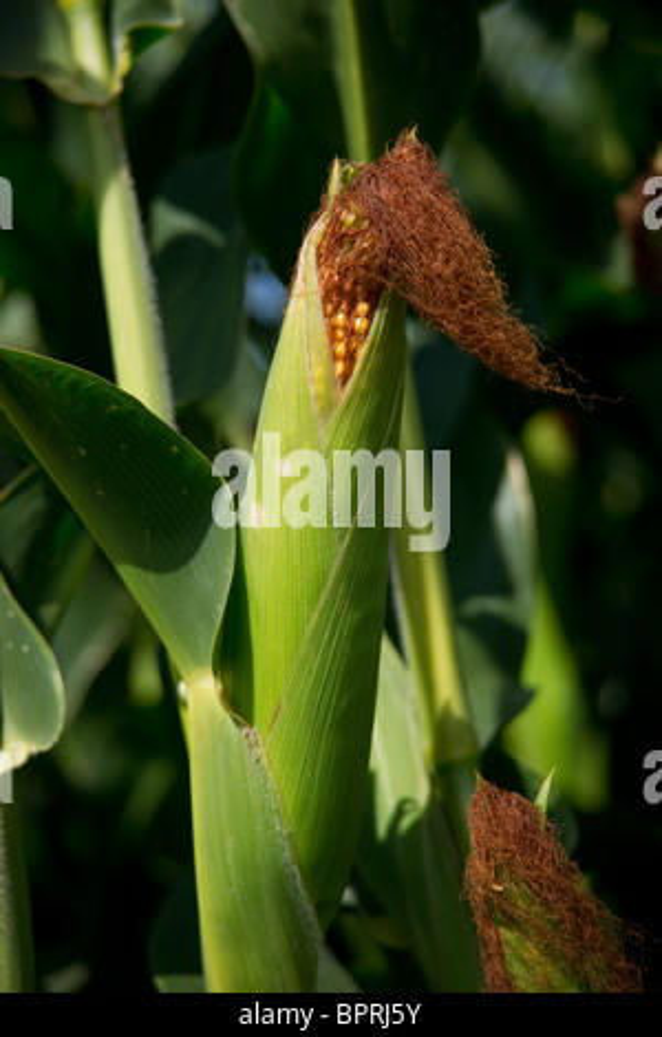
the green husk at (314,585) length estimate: 23.8 cm.
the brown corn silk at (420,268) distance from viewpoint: 57.3 cm.
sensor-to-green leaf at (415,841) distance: 68.4 cm.
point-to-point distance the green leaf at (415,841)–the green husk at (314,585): 14.9 cm.
